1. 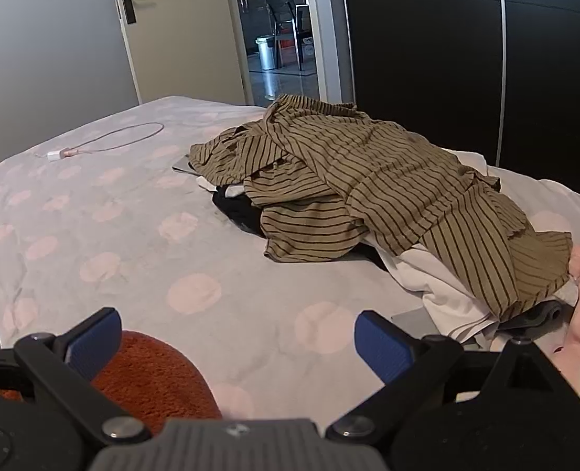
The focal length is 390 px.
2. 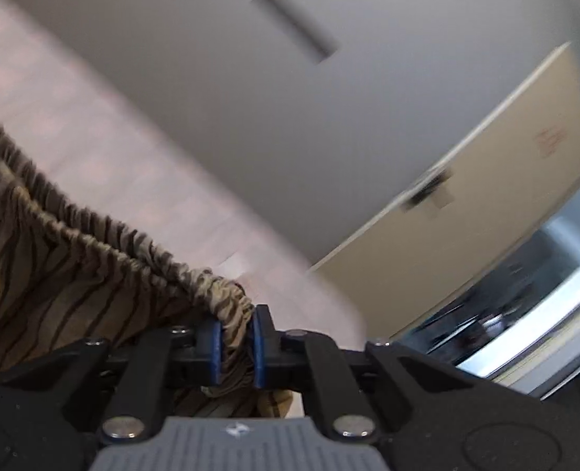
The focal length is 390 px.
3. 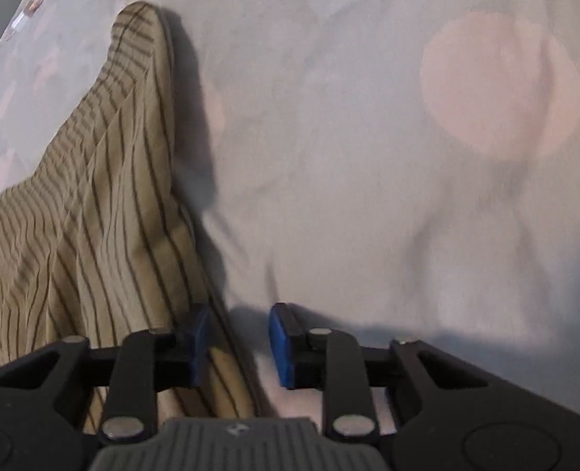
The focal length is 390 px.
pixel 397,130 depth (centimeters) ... 15.4
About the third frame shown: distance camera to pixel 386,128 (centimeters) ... 15.7
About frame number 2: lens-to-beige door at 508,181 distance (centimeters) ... 170.2
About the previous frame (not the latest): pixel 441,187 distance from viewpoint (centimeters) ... 174.2
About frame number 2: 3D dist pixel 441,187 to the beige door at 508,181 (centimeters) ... 35.7
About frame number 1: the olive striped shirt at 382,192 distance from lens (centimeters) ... 49.5
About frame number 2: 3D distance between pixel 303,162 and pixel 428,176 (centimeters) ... 57.3
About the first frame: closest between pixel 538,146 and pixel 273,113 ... pixel 273,113
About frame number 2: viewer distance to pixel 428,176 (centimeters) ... 173.0
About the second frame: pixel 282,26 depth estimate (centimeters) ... 150.0
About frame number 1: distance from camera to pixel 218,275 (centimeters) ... 53.0
